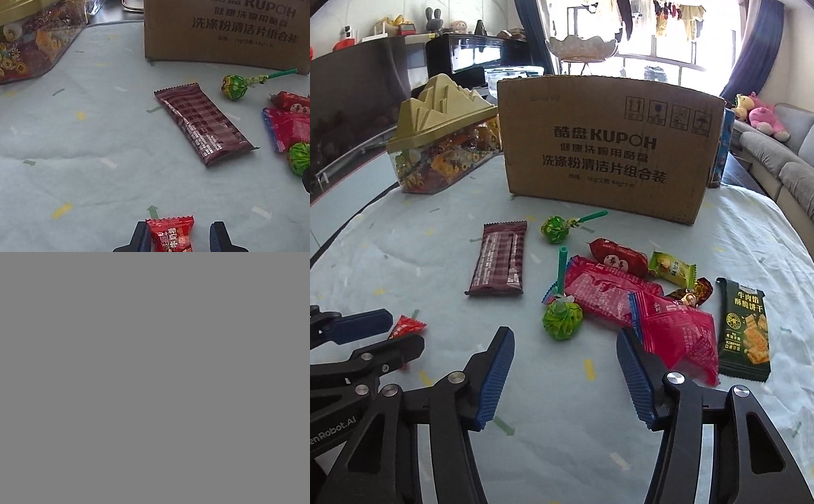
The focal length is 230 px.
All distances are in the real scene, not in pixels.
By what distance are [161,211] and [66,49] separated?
278 mm

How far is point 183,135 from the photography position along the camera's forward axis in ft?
0.601

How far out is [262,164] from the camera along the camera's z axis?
0.529 ft

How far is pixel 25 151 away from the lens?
0.574 feet

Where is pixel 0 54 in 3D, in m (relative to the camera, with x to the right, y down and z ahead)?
(-0.194, -0.099, 0.235)

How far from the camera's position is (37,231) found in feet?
0.410

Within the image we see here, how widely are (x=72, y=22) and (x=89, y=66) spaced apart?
12.4 centimetres

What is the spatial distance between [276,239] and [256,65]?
0.224 m

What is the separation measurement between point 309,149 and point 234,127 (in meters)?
0.063

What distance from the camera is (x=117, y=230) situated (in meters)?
0.127

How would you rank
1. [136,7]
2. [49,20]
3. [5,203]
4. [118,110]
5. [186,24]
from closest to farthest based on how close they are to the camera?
[5,203] < [118,110] < [186,24] < [49,20] < [136,7]

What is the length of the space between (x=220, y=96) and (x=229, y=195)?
0.112 meters

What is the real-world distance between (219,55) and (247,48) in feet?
0.119

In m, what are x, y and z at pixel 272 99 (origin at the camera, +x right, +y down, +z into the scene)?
(0.115, -0.030, 0.209)

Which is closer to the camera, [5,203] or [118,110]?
[5,203]

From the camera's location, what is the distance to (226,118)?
188 mm

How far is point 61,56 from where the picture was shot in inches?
11.80

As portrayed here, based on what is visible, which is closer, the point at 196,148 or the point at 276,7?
the point at 196,148

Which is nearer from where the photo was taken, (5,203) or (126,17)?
(5,203)

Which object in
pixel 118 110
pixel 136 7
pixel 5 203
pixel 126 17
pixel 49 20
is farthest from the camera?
pixel 136 7

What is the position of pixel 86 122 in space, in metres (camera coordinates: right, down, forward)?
(-0.060, -0.005, 0.197)

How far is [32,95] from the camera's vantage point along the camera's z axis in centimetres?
23.6

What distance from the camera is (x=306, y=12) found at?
208 millimetres
